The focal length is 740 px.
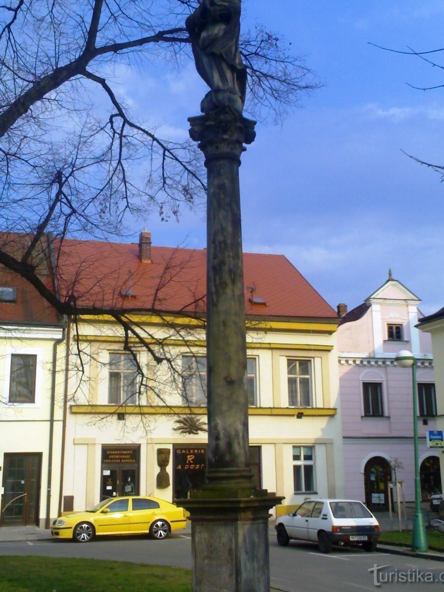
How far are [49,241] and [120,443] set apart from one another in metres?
17.6

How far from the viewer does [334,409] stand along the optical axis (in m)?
32.8

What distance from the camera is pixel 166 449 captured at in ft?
97.9

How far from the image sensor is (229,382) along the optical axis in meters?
7.83

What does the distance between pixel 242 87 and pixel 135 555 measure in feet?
40.7

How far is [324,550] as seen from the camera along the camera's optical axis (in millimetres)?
18996

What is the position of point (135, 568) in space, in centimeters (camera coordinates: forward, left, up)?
(1320, 155, -490)

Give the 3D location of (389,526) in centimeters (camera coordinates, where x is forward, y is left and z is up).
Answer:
(2566, -589, -811)

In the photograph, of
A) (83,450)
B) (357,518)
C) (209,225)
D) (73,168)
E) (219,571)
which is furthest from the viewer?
(83,450)

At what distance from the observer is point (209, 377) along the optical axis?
800cm

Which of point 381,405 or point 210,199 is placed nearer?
point 210,199

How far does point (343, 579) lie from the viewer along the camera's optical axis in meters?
13.8

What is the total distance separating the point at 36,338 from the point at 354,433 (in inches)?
625

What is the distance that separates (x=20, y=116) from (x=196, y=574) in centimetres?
821

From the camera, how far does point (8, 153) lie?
12.7 m

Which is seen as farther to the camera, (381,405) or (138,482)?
(381,405)

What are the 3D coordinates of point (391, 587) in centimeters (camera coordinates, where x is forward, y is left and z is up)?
(1303, -302, -520)

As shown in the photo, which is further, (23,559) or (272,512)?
(272,512)

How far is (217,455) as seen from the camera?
25.3 ft

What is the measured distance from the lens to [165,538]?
23.2 m

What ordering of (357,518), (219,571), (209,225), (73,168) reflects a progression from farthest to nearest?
(357,518)
(73,168)
(209,225)
(219,571)

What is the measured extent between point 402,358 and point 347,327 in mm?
16814

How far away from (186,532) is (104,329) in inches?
318
